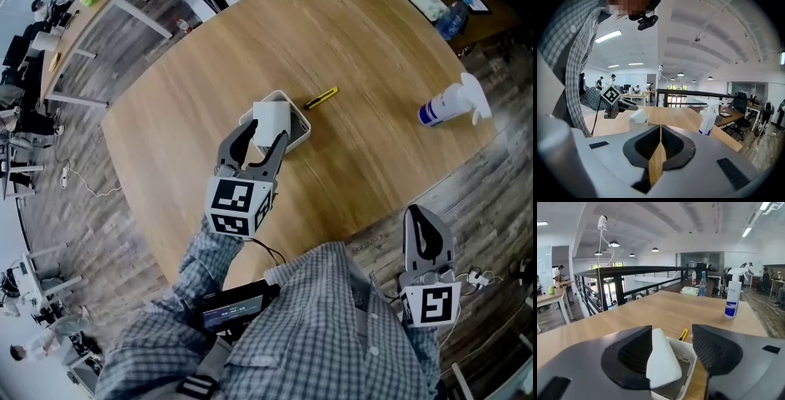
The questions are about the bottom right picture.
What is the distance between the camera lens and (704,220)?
265.2 cm

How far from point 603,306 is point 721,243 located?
5.618 m

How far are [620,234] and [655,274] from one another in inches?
142.87

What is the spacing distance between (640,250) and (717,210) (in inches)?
222.99

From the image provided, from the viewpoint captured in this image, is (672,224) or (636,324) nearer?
(636,324)

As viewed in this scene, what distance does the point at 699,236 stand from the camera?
3.853 m

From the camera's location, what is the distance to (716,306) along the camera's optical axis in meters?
0.471

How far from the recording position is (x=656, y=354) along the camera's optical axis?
0.139m

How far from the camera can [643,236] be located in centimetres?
480.3

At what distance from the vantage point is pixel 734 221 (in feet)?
6.213

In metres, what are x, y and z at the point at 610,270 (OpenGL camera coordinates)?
(-0.389, 0.215, -0.579)

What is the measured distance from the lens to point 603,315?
1.481 ft

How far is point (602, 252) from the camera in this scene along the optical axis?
4.604 meters

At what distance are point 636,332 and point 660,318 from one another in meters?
0.346

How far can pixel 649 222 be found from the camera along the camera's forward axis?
3.349 metres

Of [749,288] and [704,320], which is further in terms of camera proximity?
[749,288]

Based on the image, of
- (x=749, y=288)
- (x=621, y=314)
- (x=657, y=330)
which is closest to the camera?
(x=657, y=330)

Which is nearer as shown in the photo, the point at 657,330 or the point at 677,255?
the point at 657,330

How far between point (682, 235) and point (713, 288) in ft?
17.913

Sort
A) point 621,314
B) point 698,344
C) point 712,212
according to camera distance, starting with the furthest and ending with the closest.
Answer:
1. point 712,212
2. point 621,314
3. point 698,344

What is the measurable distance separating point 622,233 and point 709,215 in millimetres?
4930

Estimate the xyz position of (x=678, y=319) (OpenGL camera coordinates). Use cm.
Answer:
(8.1, -8.9, -40.4)

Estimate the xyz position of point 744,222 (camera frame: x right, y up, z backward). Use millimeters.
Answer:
(3604, 3355, -1595)
